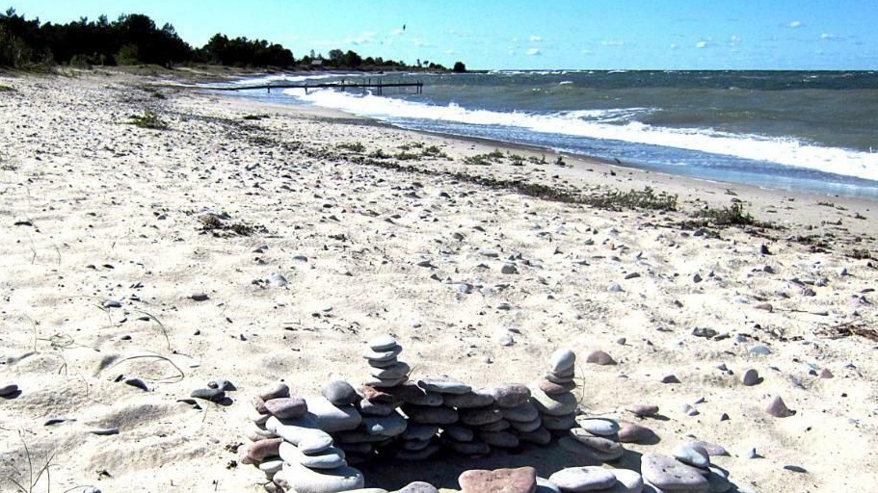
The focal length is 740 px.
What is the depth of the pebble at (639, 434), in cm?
359.8
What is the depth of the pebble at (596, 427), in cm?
326.8
